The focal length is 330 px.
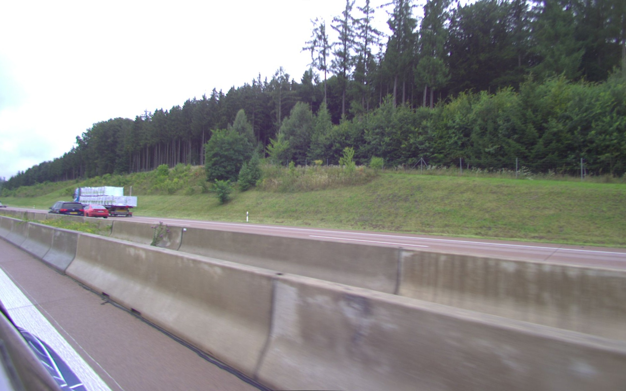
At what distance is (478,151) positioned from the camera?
34.9 meters

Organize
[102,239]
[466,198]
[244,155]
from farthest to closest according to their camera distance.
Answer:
[244,155]
[466,198]
[102,239]

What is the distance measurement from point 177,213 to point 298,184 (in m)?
21.1

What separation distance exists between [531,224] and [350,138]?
30700mm

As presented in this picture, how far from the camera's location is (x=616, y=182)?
2352 centimetres

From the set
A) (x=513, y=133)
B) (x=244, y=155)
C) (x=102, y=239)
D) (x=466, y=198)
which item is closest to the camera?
(x=102, y=239)

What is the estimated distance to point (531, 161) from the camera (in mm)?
30844

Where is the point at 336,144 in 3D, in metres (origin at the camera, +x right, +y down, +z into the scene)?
(4.18, -7.28, 48.44)

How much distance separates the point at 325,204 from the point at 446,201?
12.3 meters

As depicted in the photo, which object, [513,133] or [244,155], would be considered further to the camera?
[244,155]

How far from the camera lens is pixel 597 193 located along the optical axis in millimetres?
21535

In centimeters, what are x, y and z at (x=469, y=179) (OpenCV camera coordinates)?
(1485, -131, 2996)

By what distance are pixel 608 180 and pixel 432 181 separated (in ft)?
42.5

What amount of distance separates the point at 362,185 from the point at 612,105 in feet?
73.3

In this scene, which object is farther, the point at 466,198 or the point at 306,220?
the point at 306,220

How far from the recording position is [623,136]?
86.9 ft

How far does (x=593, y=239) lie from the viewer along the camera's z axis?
1745cm

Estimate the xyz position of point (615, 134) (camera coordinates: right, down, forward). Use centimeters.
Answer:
(2471, -469, 2620)

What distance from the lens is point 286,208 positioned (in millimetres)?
37318

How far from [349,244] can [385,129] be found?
109ft

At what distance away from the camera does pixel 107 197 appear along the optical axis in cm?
4065

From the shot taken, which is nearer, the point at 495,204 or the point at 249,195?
the point at 495,204

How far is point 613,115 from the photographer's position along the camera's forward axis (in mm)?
27649
